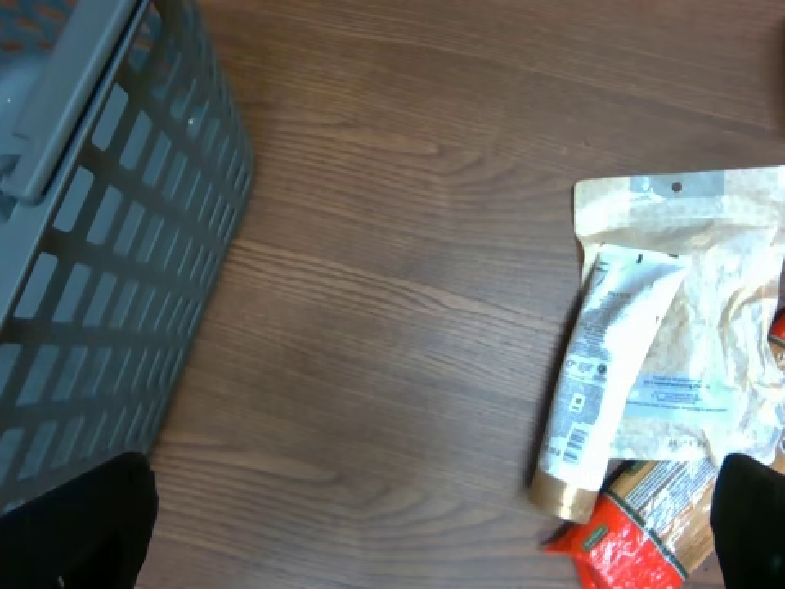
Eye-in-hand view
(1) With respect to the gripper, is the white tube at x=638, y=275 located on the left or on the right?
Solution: The white tube at x=638, y=275 lies to the gripper's right.
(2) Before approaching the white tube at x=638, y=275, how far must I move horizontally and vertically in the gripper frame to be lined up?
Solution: The alignment correction needed for the white tube at x=638, y=275 in the end effector's frame is 6.4 inches right and 3.7 inches down.
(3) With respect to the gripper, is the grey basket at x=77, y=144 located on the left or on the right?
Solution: The grey basket at x=77, y=144 lies to the gripper's left.
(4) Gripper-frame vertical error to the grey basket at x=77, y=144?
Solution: The TCP, moving up or down in gripper coordinates to center on the grey basket at x=77, y=144, needs to go 1.5 inches up.
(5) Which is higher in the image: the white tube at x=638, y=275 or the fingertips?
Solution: In the image, the white tube at x=638, y=275 appears higher than the fingertips.
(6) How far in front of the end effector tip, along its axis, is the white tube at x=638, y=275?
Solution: The forward offset of the white tube at x=638, y=275 from the gripper's fingertips along the gripper's axis is 12.0 inches.
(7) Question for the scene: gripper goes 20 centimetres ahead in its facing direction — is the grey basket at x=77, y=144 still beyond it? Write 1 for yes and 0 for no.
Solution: 0
